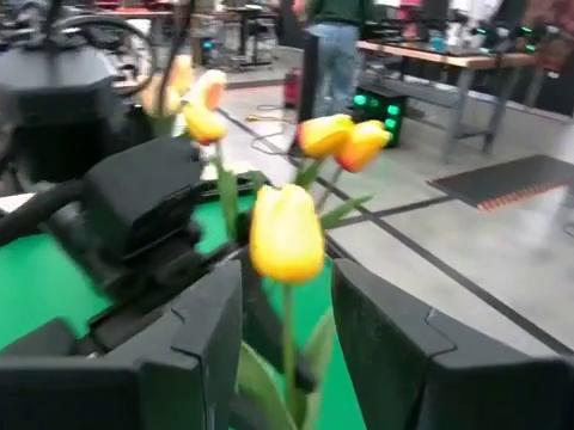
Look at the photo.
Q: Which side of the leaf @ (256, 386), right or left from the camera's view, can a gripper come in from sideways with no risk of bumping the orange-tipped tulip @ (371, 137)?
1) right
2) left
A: 2
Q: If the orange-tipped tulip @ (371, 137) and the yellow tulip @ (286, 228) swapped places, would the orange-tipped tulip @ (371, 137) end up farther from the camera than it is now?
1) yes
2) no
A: 2
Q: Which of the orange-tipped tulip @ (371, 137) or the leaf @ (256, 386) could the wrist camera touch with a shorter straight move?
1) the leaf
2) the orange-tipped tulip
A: 1
